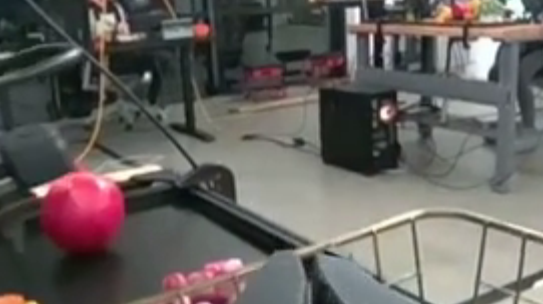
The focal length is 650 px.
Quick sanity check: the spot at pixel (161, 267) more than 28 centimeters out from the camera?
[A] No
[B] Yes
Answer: B
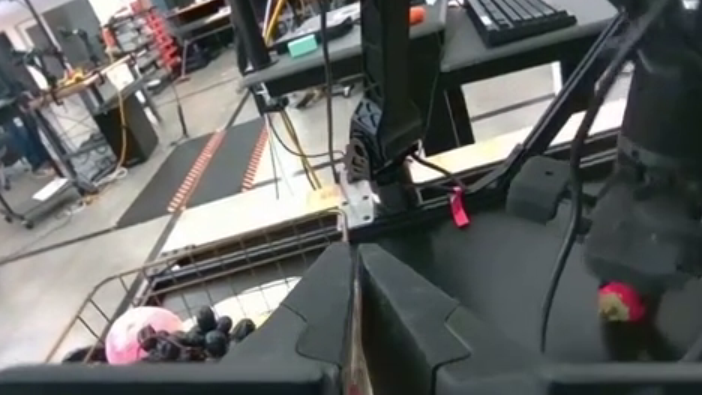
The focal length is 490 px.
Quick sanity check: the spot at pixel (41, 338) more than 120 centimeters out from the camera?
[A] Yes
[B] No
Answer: A
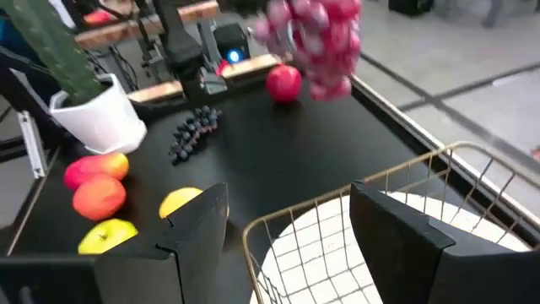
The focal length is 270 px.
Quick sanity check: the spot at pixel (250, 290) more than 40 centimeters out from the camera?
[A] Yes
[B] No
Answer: B
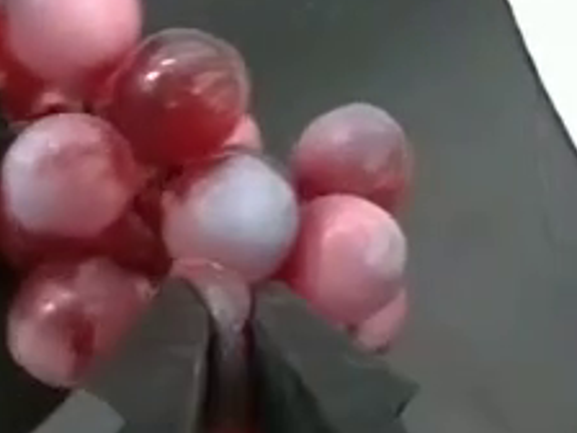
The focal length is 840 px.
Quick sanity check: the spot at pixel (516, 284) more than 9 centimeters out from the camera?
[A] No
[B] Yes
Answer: B
